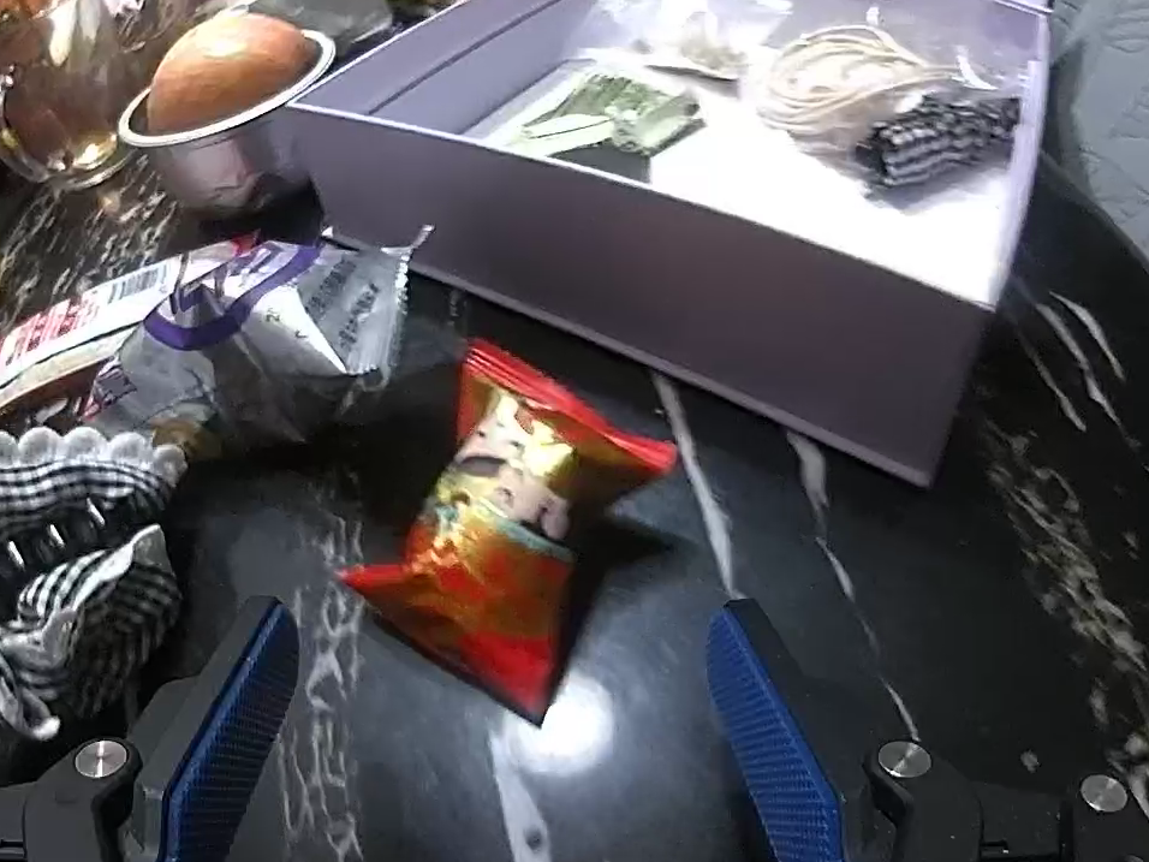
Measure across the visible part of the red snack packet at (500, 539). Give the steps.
Real size ≈ 6.4 cm
Opposite edges: (435, 658), (579, 399)
Apparent size = √((579 − 435)² + (658 − 399)²) = 296 px
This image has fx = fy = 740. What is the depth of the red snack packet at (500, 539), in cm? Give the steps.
Depth = focal length × real size ÷ apparent size = 740 × 6.4 ÷ 296 = 16.0 cm
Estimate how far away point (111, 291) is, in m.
0.266
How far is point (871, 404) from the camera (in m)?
0.159
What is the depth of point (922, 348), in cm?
13.9
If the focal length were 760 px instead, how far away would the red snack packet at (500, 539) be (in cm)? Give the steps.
Depth = focal length × real size ÷ apparent size = 760 × 6.4 ÷ 296 = 16.4 cm
